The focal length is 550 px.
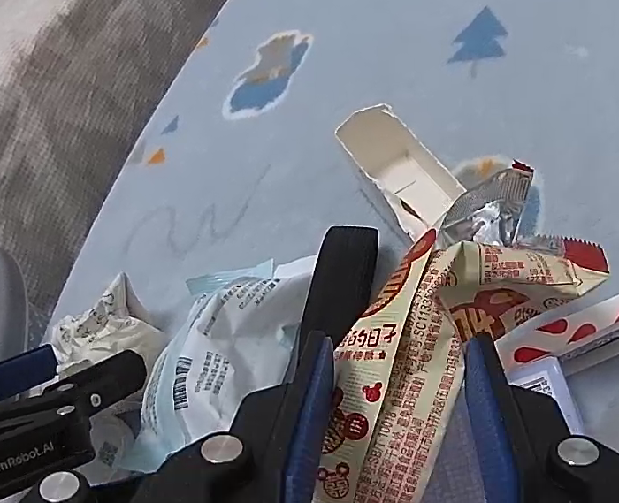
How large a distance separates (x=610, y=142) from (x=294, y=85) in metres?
0.200

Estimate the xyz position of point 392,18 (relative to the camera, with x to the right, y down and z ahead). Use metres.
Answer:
(0.052, -0.155, 0.335)

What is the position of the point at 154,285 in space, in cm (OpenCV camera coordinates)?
(-8.7, 2.0, 29.4)

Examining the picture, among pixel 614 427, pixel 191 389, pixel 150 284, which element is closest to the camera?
pixel 614 427

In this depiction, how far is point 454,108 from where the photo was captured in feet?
0.873

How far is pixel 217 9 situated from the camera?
0.783m

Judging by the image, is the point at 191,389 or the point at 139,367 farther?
the point at 139,367

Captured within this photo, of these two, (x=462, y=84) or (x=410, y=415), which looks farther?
(x=462, y=84)

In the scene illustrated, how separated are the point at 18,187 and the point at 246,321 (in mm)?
483

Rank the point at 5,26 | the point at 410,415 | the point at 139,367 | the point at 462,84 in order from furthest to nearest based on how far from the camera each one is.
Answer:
the point at 5,26 → the point at 462,84 → the point at 139,367 → the point at 410,415

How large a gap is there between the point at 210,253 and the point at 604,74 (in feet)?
0.740

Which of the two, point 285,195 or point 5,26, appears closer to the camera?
point 285,195

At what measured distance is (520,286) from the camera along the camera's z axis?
130 millimetres

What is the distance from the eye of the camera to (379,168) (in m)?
0.216

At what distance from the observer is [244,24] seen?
42.1cm

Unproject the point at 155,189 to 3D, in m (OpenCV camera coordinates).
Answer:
(-0.101, -0.038, 0.342)

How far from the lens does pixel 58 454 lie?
164 millimetres

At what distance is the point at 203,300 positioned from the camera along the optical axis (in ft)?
0.737

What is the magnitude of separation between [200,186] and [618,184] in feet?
0.756

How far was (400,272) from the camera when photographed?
5.30 inches

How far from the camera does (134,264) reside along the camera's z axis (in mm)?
312

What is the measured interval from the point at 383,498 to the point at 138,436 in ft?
0.561

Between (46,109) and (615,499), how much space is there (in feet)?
2.194
